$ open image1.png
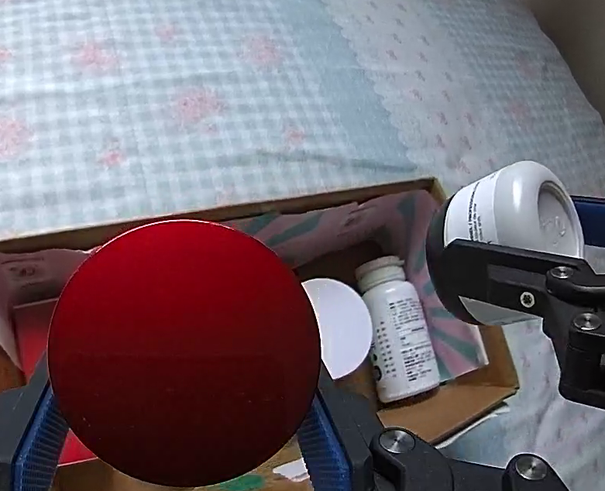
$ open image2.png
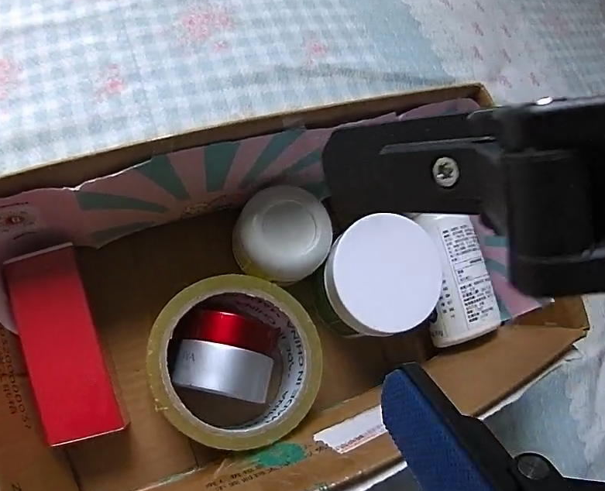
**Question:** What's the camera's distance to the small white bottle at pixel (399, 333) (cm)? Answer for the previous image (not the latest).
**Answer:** 34.5 centimeters.

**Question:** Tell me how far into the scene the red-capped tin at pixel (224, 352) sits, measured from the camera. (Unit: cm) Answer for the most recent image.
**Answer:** 23.4 centimeters.

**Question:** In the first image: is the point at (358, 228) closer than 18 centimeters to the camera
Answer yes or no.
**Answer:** No.

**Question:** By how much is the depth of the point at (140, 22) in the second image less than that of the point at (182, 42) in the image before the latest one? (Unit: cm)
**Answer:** 10.4 centimeters.

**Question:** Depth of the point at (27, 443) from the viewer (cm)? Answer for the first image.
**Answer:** 6.9 centimeters.

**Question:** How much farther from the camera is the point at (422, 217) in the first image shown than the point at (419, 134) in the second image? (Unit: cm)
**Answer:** 27.1 centimeters.

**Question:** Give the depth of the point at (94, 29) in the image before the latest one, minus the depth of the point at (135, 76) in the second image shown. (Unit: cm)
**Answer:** 8.8 centimeters.

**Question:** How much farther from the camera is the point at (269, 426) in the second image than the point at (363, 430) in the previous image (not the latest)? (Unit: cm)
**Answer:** 15.3 centimeters.

